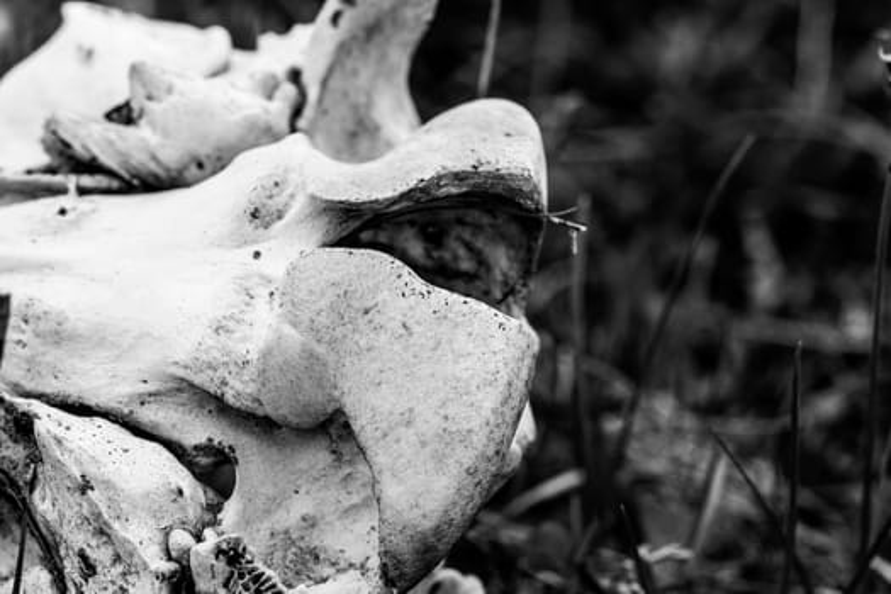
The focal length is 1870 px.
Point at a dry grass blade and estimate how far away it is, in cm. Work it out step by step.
Position in the image: (676, 294)
Edges: (611, 464), (747, 134)
Span in pixels = sqrt((747 - 611)**2 + (464 - 134)**2) = 357 px
Actual span ~ 13.8 cm
Distance = focal length * actual span / span in pixels = 1870 * 13.8 / 357 = 72.3 cm
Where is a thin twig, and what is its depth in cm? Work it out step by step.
Position in the image: (876, 364)
Edges: (862, 554), (890, 170)
Span in pixels = sqrt((890 - 862)**2 + (554 - 170)**2) = 385 px
Actual span ~ 12.9 cm
Distance = focal length * actual span / span in pixels = 1870 * 12.9 / 385 = 62.7 cm
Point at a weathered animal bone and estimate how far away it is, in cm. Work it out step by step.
Position in the image: (175, 128)
Edges: (46, 148), (297, 104)
Span in pixels = sqrt((297 - 46)**2 + (148 - 104)**2) = 255 px
Actual span ~ 7.9 cm
Distance = focal length * actual span / span in pixels = 1870 * 7.9 / 255 = 57.9 cm
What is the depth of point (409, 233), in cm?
56.8
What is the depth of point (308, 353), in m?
0.506
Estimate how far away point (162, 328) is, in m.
0.528
